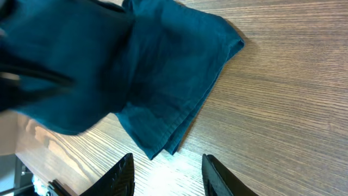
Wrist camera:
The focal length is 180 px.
Exercise: find the lateral displacement from the fingertips to the shorts at (163, 108). Use cm. A rough figure will do. Just the number. Use signs: + is right. -2
Tell me how much farther the gripper must advance to line up with the shorts at (163, 108). Use cm. A rough figure will do. Just the number. 22
